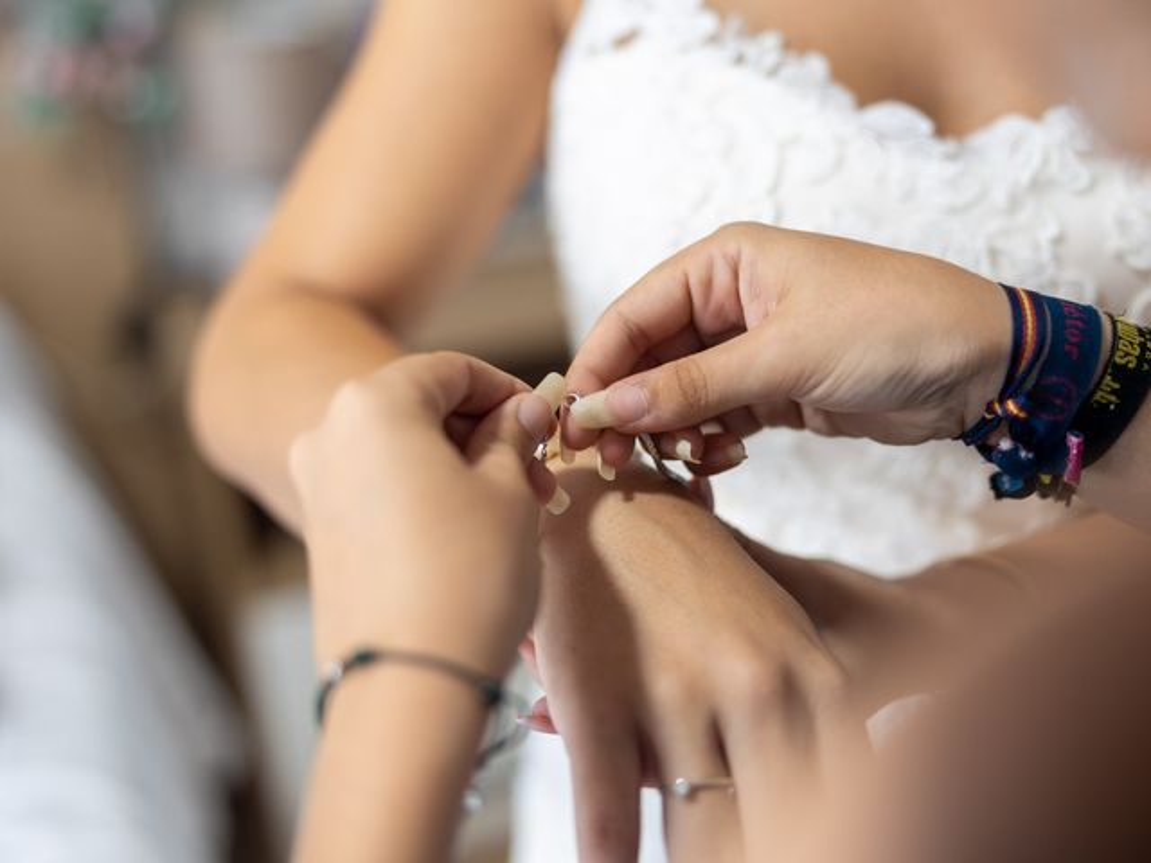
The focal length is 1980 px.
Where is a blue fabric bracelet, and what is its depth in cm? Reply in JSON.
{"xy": [1040, 396], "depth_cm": 57.4}
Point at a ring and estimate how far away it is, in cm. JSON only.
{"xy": [698, 786], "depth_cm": 54.2}
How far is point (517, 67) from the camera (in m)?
0.843
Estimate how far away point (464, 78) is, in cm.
83.4
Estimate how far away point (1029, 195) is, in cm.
74.7
